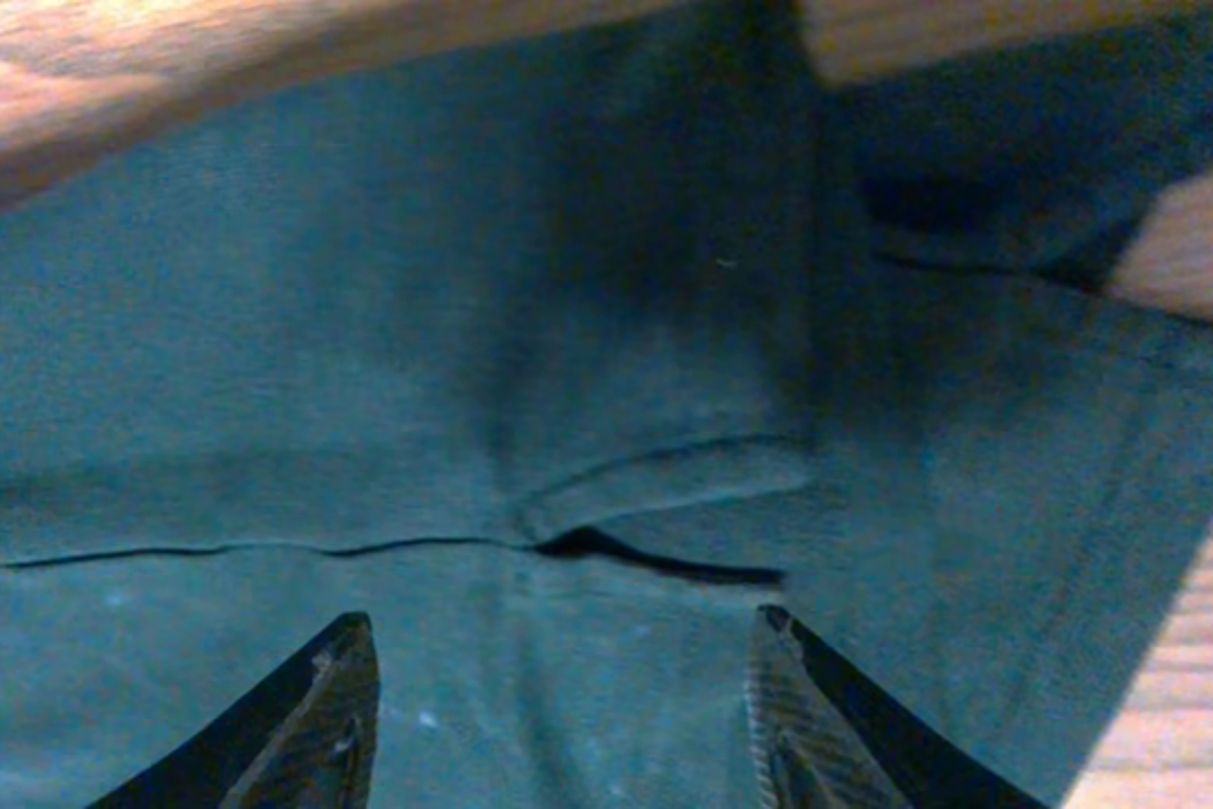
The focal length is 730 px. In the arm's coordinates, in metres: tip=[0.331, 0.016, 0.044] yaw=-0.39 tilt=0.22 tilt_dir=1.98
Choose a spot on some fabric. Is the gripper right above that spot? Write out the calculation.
Fabric: pixel (511, 295)
Spot straight below the gripper: (602, 497)
Gap right in the image ~ -0.019 m
Gap up in the image ~ 0.041 m
Image right, in the arm's axes = (cos(yaw), sin(yaw)) = (cos(-0.39), sin(-0.39)) = (0.925, -0.380)
Image up, in the arm's axes = (-sin(yaw), cos(yaw)) = (0.380, 0.925)
Move = gap right * image right + gap up * image up = -0.019 * (0.925, -0.380) + 0.041 * (0.380, 0.925) = (-0.002, 0.045) m
Goal = tip + move = (0.331, 0.016) + (-0.002, 0.045) = (0.329, 0.061) m
Distance to move = sqrt((-0.002)**2 + 0.045**2) = 0.045 m
Lined up (within 0.02 m)? 0.045 >= 0.02, so no
